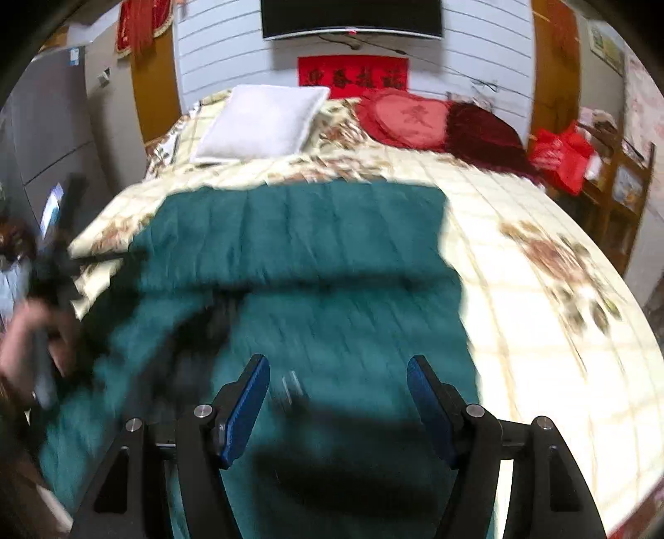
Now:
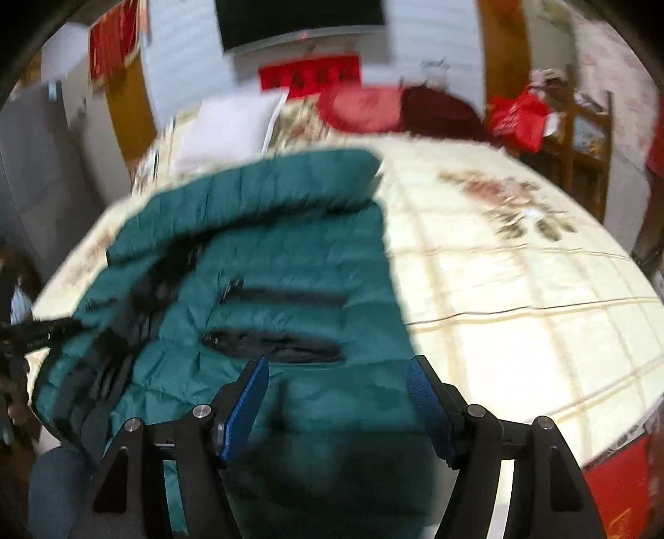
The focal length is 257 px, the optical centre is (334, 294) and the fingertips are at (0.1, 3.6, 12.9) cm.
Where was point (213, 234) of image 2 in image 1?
[250, 288]
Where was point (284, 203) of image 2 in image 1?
[351, 272]
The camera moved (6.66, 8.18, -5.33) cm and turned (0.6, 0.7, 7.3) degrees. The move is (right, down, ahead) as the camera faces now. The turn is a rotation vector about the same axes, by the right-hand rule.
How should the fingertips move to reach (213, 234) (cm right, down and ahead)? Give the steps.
Same point in image 1: (250, 288)
Lens distortion: too large to triangulate
Depth by eye ≈ 29.2 cm
Right of the camera ≈ -15.2 cm
Down from the camera ≈ -7.5 cm
Offset = (right, down, depth) − fingertips = (-15.2, -7.5, 29.2) − (0.1, 3.6, 12.9) = (-15.3, -11.1, 16.3) cm
Between the fingers? no
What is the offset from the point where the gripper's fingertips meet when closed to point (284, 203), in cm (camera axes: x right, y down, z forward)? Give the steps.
Same point in image 1: (351, 272)
Lens distortion: too large to triangulate
Depth by eye ≈ 27.8 cm
Right of the camera ≈ -5.7 cm
Down from the camera ≈ -10.4 cm
Offset = (right, down, depth) − fingertips = (-5.7, -10.4, 27.8) − (0.1, 3.6, 12.9) = (-5.8, -14.0, 14.9) cm
Between the fingers? no
